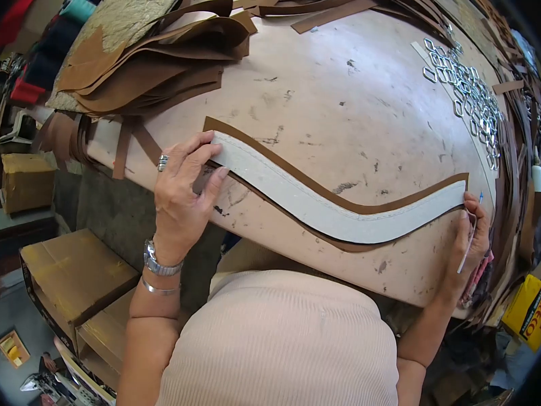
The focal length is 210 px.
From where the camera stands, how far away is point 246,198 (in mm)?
223

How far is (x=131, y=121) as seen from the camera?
8.40 inches

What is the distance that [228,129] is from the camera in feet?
0.700

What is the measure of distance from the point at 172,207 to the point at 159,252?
2.55 inches

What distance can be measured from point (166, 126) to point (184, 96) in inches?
1.65

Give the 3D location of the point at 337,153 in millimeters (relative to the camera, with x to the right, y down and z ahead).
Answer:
(72, -53, 211)

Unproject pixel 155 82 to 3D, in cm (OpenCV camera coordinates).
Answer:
(-12.4, -13.2, 17.2)

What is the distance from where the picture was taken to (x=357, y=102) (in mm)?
201

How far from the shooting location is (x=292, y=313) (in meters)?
0.202

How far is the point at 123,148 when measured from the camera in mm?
218

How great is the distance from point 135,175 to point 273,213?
184mm

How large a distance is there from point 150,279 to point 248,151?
0.659 ft

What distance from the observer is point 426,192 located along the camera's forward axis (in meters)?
0.206

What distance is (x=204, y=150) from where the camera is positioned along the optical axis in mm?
190

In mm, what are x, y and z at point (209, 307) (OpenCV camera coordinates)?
(-72, 125, 218)

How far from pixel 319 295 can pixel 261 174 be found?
0.497 feet

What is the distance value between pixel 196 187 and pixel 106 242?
1317 millimetres

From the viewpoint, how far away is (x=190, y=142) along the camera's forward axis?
188mm
